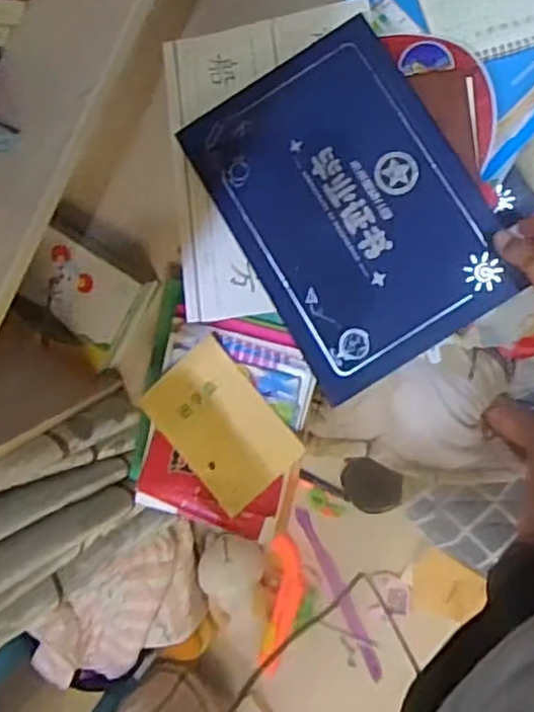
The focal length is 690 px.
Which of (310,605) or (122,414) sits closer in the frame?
(122,414)

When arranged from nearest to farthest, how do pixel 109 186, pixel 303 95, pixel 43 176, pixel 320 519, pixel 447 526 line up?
pixel 43 176
pixel 303 95
pixel 109 186
pixel 447 526
pixel 320 519

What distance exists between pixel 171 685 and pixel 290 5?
1.593m

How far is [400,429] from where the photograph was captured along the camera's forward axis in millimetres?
1226

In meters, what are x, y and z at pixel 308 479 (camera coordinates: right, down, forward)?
(0.117, 0.306, 1.904)

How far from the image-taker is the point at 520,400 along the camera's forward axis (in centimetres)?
132.2

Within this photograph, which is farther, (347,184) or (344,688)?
(344,688)

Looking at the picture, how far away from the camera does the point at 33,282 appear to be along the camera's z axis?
0.942 meters

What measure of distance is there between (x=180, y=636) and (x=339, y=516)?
48.3 cm

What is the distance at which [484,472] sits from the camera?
1287 millimetres

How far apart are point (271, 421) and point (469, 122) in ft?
1.394

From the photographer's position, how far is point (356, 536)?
192.4 cm

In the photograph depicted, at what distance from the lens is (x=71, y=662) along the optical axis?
6.412 feet

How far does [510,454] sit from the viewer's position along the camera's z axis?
50.42 inches

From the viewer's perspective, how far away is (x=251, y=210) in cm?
69.3

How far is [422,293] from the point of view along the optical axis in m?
0.658

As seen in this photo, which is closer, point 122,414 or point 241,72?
point 241,72

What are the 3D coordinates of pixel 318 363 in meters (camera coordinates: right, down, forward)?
(0.052, 0.004, 0.692)

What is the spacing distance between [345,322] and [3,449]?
382 mm

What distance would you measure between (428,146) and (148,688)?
5.389 feet

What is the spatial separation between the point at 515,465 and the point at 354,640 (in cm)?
92.4

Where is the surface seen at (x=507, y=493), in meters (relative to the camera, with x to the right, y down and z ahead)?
(0.432, 0.240, 1.268)

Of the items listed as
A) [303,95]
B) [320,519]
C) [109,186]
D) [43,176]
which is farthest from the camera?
[320,519]
